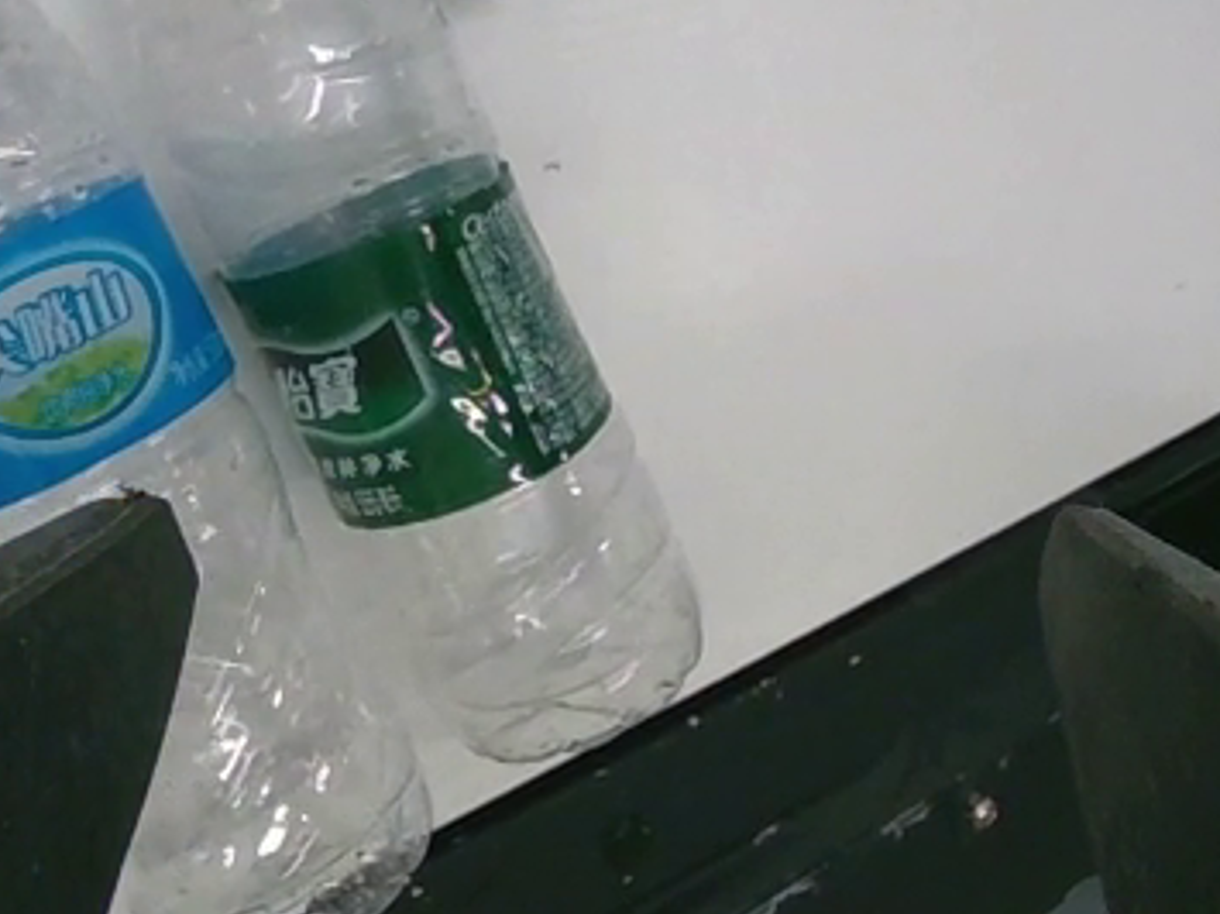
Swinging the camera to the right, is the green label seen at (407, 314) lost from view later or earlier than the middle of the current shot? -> Earlier.
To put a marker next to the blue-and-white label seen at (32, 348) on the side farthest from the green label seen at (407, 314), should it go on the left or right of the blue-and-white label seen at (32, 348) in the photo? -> Left.
